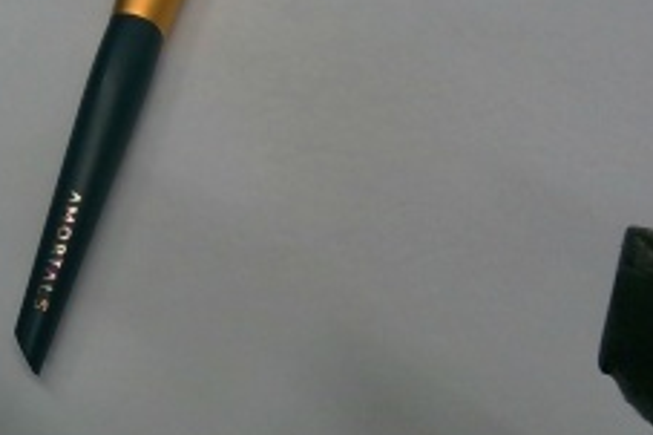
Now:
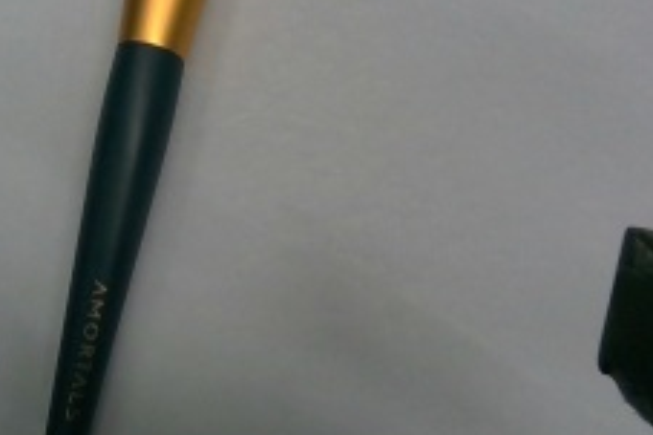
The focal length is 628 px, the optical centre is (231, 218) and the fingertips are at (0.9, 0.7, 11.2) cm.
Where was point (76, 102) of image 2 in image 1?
[76, 75]
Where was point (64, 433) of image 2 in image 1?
[31, 325]
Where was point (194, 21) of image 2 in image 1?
[176, 9]
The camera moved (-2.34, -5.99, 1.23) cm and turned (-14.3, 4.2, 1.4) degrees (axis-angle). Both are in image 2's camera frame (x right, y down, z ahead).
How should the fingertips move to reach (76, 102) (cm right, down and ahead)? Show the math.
Same point in image 1: (76, 75)
Lens distortion: small
Without the rotation = (76, 75) rotated by (14.3, -4.2, -1.4) degrees = (2, -104)
Parallax in y = -104 - 102 = -206 px
Pixels from centre = -104 - 218 = -322 px
Depth = (focal length * move down - pixels from centre * move ahead) / parallax = (628 * (-5.99) - (-322) * 1.23) / (-206) = (-3761.72 - (-396.06)) / (-206) = -3365.66 / (-206) = 16.3 cm
Right of the camera = (x - centre x) * depth / focal length = (76 - 231) * 16.3 / 628 = -4.0 cm
Down from the camera = (y - centre y) * depth / focal length = (102 - 218) * 16.3 / 628 = -3.0 cm
Offset = (right, down, depth) - fingertips = (-4.0, -3.0, 16.3) - (0.9, 0.7, 11.2) = (-4.9, -3.7, 5.1) cm
Between the fingers? no
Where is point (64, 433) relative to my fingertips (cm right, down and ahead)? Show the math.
Same point in image 1: (31, 325)
Lens distortion: small
Without the rotation = (31, 325) rotated by (14.3, -4.2, -1.4) degrees = (-18, 173)
Parallax in y = 173 - 433 = -260 px
Pixels from centre = 173 - 218 = -45 px
Depth = (focal length * move down - pixels from centre * move ahead) / parallax = (628 * (-5.99) - (-45) * 1.23) / (-260) = (-3761.72 - (-55.35)) / (-260) = -3706.37 / (-260) = 14.3 cm
Right of the camera = (x - centre x) * depth / focal length = (64 - 231) * 14.3 / 628 = -3.8 cm
Down from the camera = (y - centre y) * depth / focal length = (433 - 218) * 14.3 / 628 = 4.9 cm
Offset = (right, down, depth) - fingertips = (-3.8, 4.9, 14.3) - (0.9, 0.7, 11.2) = (-4.7, 4.2, 3.1) cm
Between the fingers? no
